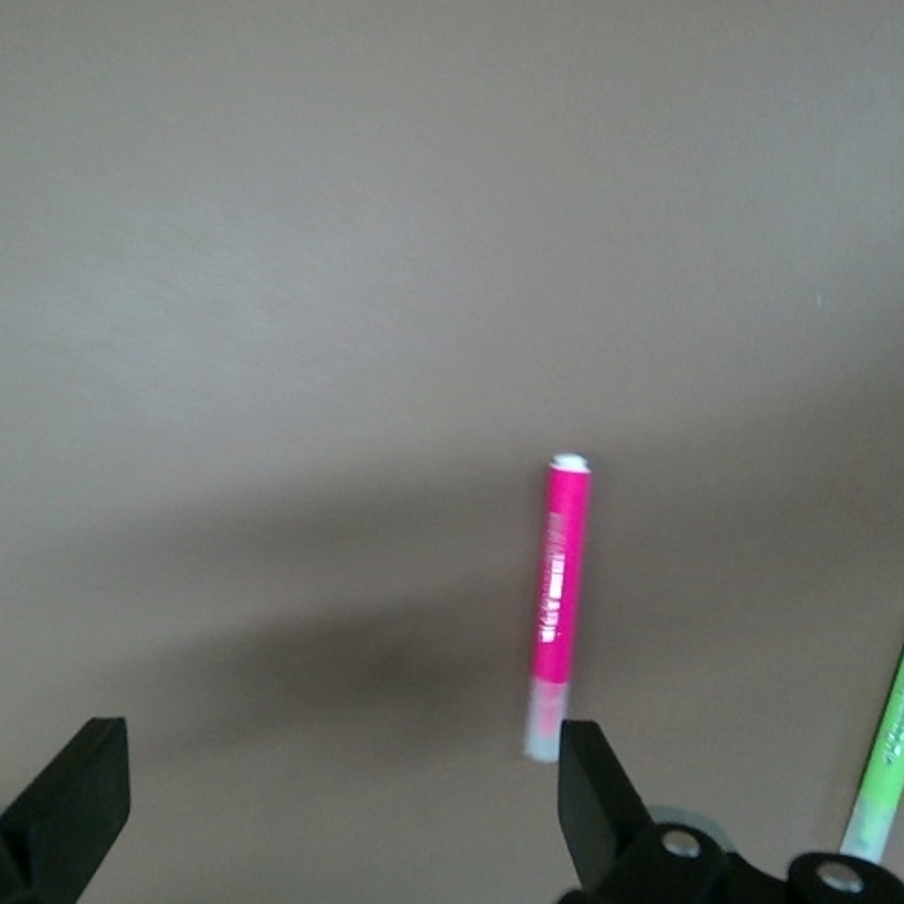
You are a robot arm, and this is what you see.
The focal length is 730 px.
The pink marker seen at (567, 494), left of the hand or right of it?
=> From what I can see, right.
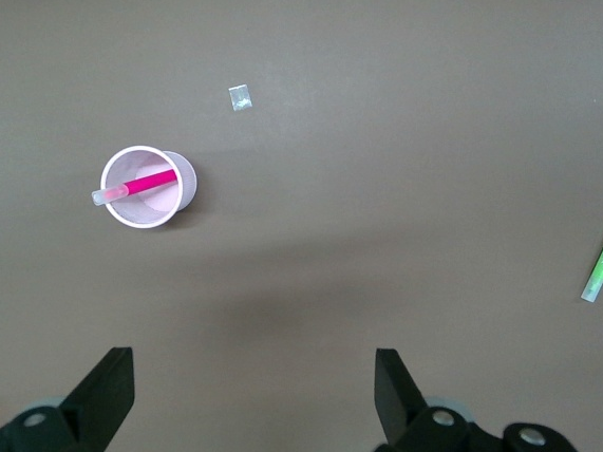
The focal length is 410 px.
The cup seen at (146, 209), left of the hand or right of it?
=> From what I can see, left.
